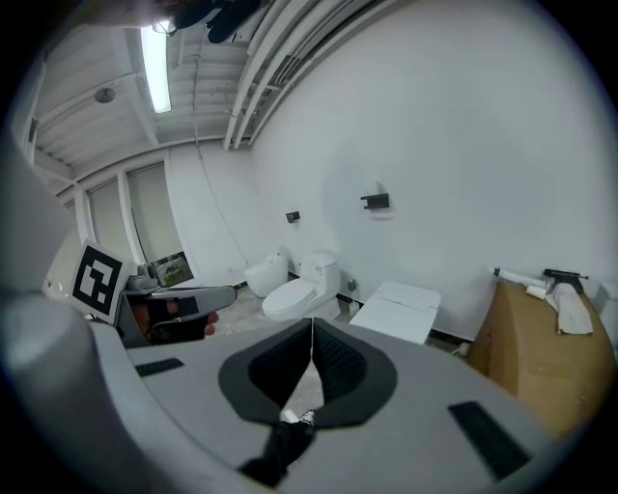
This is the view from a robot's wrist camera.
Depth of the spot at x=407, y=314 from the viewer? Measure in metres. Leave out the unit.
0.66
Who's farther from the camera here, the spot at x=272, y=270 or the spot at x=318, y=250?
spot at x=272, y=270
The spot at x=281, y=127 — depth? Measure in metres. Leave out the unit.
1.50
